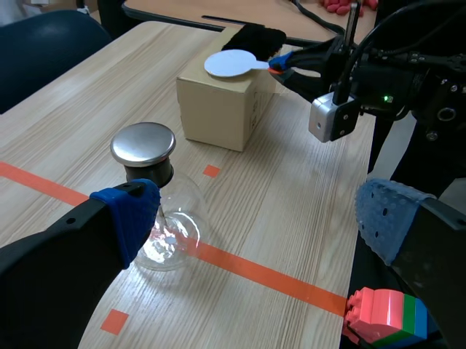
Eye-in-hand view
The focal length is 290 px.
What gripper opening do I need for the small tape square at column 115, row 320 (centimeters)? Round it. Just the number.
2
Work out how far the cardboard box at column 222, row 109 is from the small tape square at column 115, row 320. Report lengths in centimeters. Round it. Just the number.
27
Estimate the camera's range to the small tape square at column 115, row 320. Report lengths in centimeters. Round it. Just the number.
28
